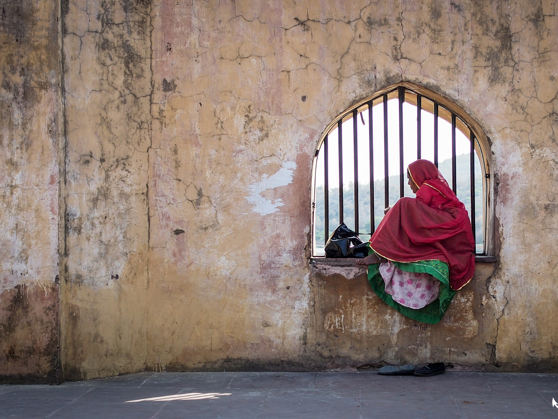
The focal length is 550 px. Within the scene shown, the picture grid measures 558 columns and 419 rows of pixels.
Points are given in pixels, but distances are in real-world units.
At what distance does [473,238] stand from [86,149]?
3129mm

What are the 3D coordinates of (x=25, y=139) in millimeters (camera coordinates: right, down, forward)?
(-1913, -530, 4251)

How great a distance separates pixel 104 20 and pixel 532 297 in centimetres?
408

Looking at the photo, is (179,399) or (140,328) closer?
(179,399)

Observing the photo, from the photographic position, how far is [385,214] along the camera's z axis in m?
4.36

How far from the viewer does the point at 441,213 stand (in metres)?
4.17

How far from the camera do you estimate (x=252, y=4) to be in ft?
14.9

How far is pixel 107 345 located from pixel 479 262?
3024 mm

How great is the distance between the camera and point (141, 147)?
4.56 m

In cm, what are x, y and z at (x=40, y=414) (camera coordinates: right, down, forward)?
(-147, 127, 348)

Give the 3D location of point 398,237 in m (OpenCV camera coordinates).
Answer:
(0.93, 0.22, 4.22)

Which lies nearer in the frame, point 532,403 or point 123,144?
point 532,403

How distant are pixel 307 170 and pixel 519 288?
1945mm

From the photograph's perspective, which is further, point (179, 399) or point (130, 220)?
point (130, 220)

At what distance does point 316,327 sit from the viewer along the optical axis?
4.44 metres

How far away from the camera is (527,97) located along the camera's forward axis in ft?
14.1

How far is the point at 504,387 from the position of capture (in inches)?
151

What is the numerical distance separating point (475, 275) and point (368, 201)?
162 centimetres

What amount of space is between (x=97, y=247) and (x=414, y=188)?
8.45 feet

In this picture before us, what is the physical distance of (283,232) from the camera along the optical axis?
14.8 ft

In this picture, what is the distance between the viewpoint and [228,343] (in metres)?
4.49
